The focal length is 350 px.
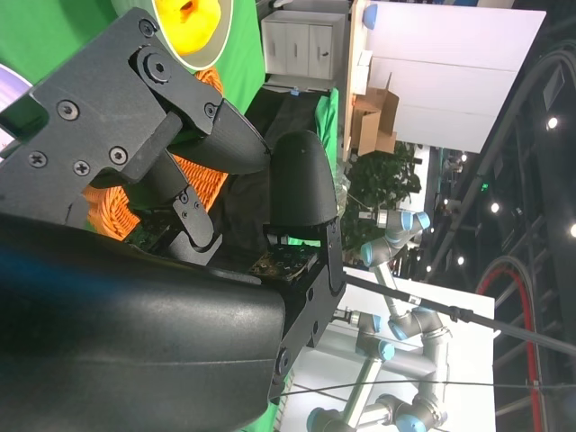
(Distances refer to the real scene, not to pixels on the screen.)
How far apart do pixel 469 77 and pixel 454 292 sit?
1.528 m

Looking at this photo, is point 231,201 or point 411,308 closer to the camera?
point 231,201

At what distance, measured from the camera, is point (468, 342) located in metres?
1.957

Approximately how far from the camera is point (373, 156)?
5.221 meters

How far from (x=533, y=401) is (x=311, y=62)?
13.632ft

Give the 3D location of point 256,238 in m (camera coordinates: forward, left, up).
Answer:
(1.153, 0.118, -0.075)

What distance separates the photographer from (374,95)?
254.4 cm

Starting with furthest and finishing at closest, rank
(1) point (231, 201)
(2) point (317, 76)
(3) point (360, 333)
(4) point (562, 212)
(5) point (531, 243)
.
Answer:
(5) point (531, 243)
(4) point (562, 212)
(2) point (317, 76)
(3) point (360, 333)
(1) point (231, 201)

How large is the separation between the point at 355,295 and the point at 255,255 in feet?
3.869

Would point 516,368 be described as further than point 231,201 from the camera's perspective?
Yes

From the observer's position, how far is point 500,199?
5.727 meters

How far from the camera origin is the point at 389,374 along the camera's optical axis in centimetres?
171.0

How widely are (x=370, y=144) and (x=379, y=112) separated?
29.6 cm

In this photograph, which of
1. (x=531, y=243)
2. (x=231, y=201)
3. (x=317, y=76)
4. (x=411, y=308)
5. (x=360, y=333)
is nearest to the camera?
(x=231, y=201)

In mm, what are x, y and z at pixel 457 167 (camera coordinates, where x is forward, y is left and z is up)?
(5957, -2816, 810)

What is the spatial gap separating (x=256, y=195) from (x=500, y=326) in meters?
0.831

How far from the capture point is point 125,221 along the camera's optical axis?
1.404 feet

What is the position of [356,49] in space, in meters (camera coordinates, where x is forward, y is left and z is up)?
(2.169, -0.399, 1.030)

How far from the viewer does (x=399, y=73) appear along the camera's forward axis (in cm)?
256.5

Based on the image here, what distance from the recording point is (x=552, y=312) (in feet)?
13.401

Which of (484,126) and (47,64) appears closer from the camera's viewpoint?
(47,64)

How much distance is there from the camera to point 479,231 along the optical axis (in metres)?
5.821

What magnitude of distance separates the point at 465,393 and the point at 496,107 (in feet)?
6.659
